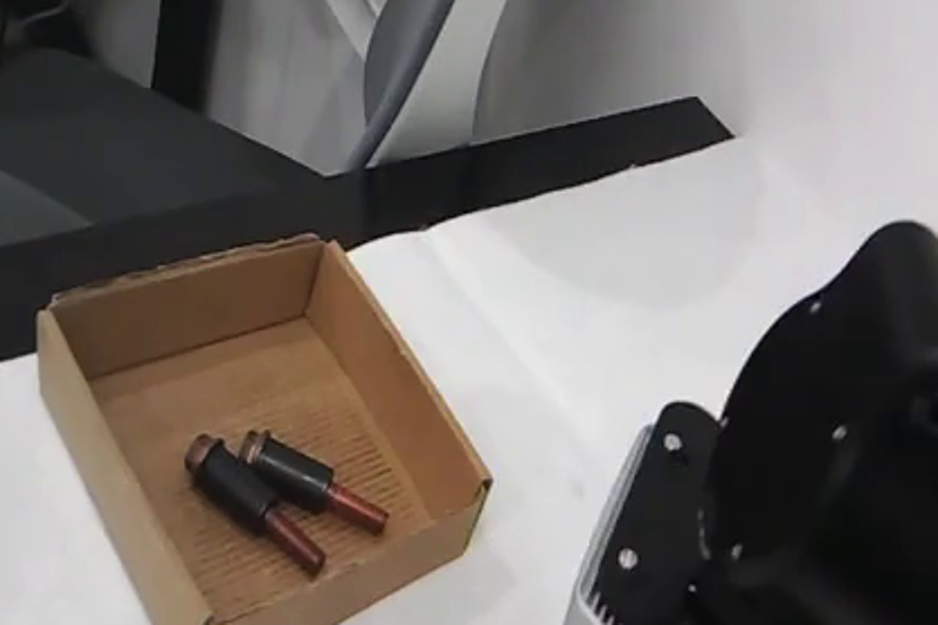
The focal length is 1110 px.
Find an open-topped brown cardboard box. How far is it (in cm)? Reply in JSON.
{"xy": [172, 327], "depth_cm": 47.8}
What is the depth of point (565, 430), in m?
0.560
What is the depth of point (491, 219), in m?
0.637
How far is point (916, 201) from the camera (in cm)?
65.5
